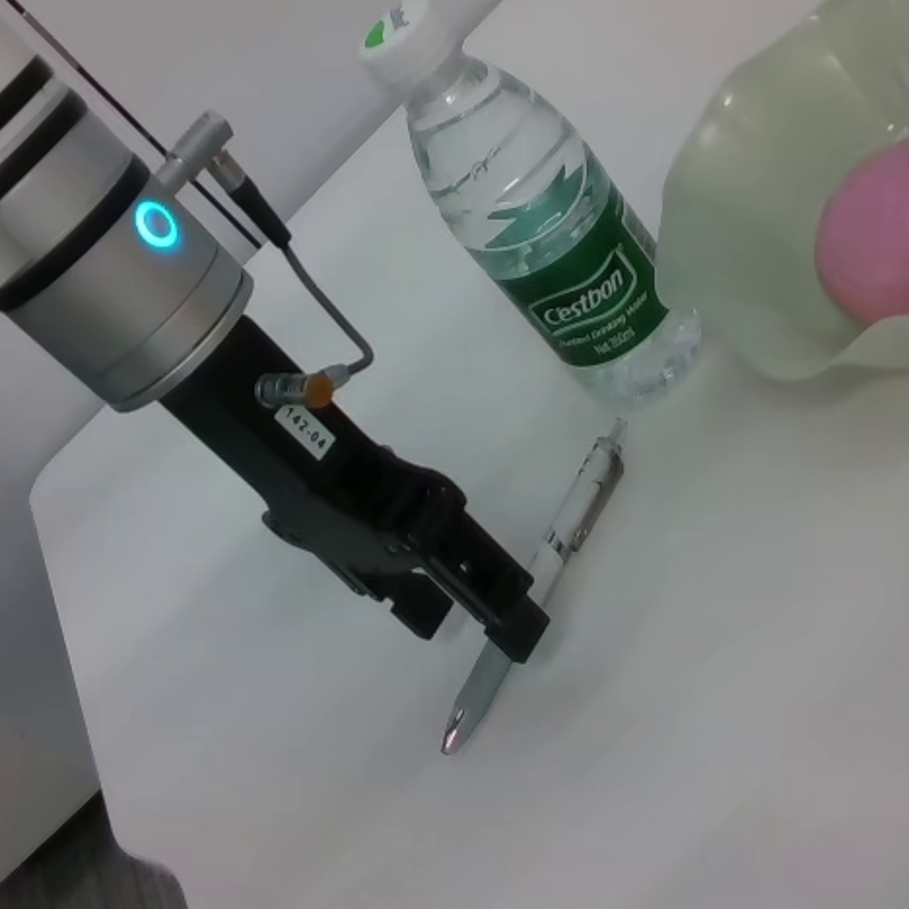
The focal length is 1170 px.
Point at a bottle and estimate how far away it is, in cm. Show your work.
Position in the image: (521, 189)
Endpoints: (389, 14), (668, 387)
Size in the image = sqrt((668 - 389)**2 + (387 - 14)**2) = 466 px
Physical size ~ 17.8 cm
Distance = focal length * physical size / size in the image = 1170 * 17.8 / 466 = 44.7 cm
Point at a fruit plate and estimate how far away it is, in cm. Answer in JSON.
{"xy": [904, 55], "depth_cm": 46.7}
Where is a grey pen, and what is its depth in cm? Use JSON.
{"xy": [599, 480], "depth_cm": 45.6}
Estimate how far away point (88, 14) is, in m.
0.75
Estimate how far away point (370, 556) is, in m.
0.39
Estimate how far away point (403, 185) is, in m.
0.76
